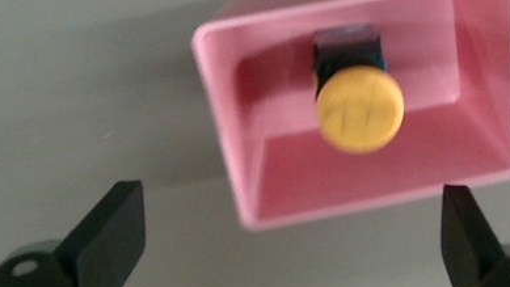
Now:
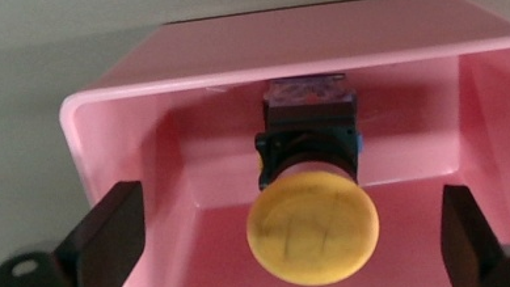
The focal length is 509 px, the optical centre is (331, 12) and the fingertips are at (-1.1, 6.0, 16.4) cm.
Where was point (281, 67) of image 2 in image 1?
[327, 3]
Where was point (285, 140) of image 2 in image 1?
[333, 63]
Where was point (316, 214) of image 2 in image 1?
[362, 95]
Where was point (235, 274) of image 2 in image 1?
[296, 172]
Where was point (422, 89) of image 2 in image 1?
[427, 30]
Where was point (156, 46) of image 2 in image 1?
[241, 1]
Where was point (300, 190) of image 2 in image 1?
[350, 80]
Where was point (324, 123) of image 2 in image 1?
[359, 50]
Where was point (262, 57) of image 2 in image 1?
out of view
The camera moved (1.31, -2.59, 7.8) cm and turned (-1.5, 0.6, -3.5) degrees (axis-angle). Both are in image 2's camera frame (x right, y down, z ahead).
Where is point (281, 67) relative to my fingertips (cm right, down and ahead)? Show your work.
Same point in image 1: (327, 3)
Lens distortion: small
Corrected for the turn = (327, 3) rotated by (1.5, -0.6, 3.5) degrees = (323, -11)
Shift in y = -11 - 67 = -78 px
Pixels from centre = -11 - 12 = -23 px
Depth = (focal length × move down - pixels from centre × move ahead) / shift = (509 × (-2.59) - (-23) × 7.8) / (-78) = (-1318.31 - (-179.4)) / (-78) = -1138.91 / (-78) = 14.6 cm
Right of the camera = (x - centre x) × depth / focal length = (281 - 331) × 14.6 / 509 = -1.4 cm
Down from the camera = (y - centre y) × depth / focal length = (67 - 12) × 14.6 / 509 = 1.6 cm
Offset = (right, down, depth) - fingertips = (-1.4, 1.6, 14.6) - (-1.1, 6.0, 16.4) = (-0.3, -4.4, -1.8) cm
Between the fingers? no
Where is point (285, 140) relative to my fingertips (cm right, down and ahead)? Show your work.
Same point in image 1: (333, 63)
Lens distortion: small
Corrected for the turn = (333, 63) rotated by (1.5, -0.6, 3.5) degrees = (325, 49)
Shift in y = 49 - 140 = -91 px
Pixels from centre = 49 - 12 = 37 px
Depth = (focal length × move down - pixels from centre × move ahead) / shift = (509 × (-2.59) - 37 × 7.8) / (-91) = (-1318.31 - 288.6) / (-91) = -1606.91 / (-91) = 17.7 cm
Right of the camera = (x - centre x) × depth / focal length = (285 - 331) × 17.7 / 509 = -1.6 cm
Down from the camera = (y - centre y) × depth / focal length = (140 - 12) × 17.7 / 509 = 4.5 cm
Offset = (right, down, depth) - fingertips = (-1.6, 4.5, 17.7) - (-1.1, 6.0, 16.4) = (-0.5, -1.5, 1.3) cm
Between the fingers? maybe
